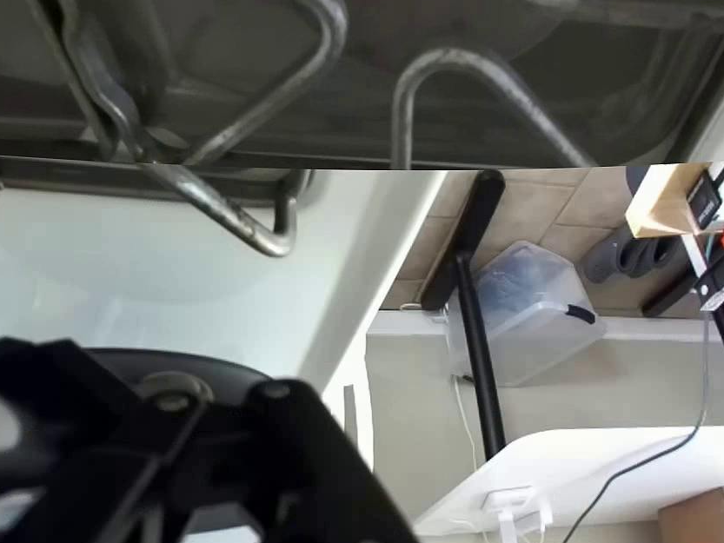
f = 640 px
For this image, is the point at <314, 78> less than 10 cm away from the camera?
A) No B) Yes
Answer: A
